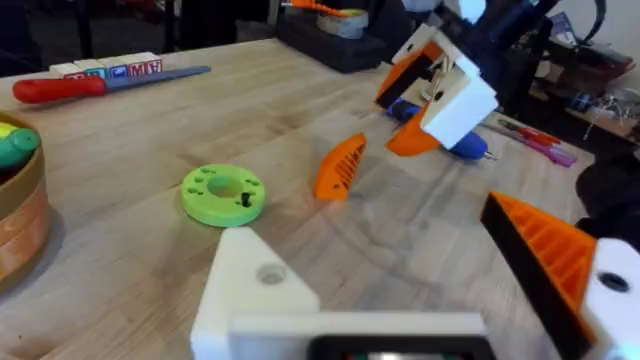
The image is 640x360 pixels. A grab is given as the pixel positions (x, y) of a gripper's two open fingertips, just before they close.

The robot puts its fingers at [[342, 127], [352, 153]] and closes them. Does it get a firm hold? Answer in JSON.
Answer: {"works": false, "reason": "finger_hits_object"}

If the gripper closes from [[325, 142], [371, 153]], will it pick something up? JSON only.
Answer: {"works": false, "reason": "slips"}

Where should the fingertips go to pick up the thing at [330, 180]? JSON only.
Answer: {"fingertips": [[322, 151], [369, 164]]}

